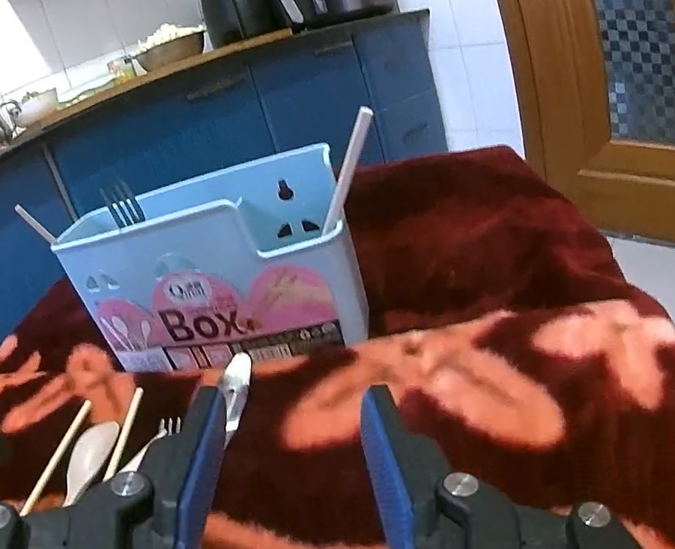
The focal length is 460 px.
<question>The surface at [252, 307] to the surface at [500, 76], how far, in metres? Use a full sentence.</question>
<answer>A straight line from the surface at [252, 307] to the surface at [500, 76] would be 1.371 m long.</answer>
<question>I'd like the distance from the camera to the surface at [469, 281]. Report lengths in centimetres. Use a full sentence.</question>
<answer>Looking through the camera, the surface at [469, 281] is about 31.4 cm away.</answer>
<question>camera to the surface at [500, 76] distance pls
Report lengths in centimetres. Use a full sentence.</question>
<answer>The range from the camera to the surface at [500, 76] is 132.3 cm.</answer>
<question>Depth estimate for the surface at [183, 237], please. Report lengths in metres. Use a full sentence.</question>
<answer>Relative to the camera, the surface at [183, 237] sits at a depth of 0.244 m.</answer>
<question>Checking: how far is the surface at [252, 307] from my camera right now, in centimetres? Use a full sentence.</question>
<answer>From the lens, the surface at [252, 307] is about 26.7 cm away.</answer>
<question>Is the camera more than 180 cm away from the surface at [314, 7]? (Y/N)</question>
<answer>N</answer>
